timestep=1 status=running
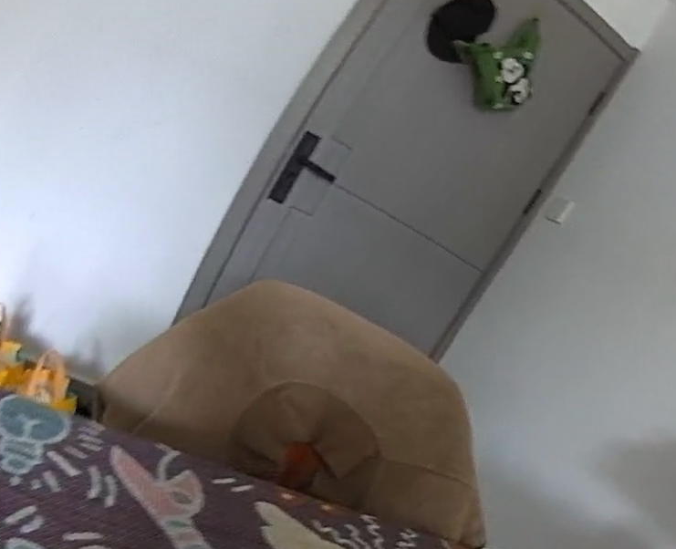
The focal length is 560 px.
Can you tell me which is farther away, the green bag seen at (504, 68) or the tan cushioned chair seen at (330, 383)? The green bag.
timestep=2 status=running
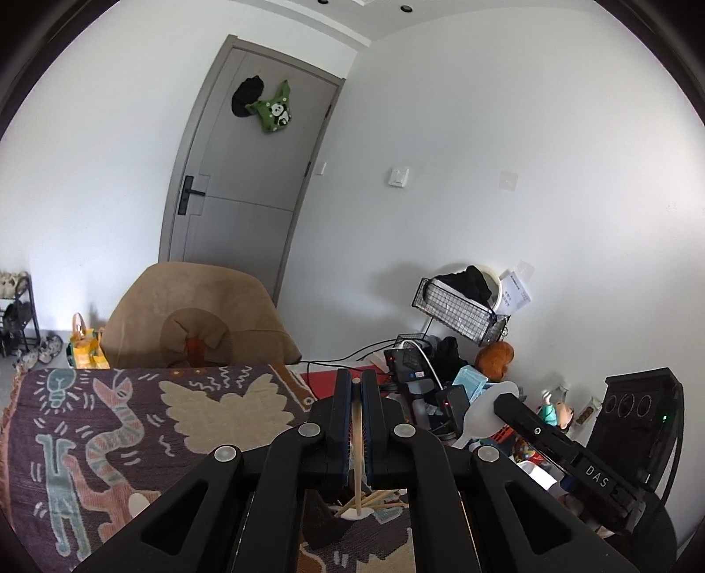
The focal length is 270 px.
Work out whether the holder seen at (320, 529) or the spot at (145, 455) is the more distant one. The spot at (145, 455).
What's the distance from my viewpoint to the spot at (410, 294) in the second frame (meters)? 1.01 metres.
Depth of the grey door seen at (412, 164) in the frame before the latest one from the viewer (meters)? 1.75 metres.
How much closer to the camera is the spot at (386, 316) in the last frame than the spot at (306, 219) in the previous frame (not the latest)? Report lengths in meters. 0.64 metres.
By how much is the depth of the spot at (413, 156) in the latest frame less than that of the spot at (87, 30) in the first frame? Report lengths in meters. 0.44 metres.
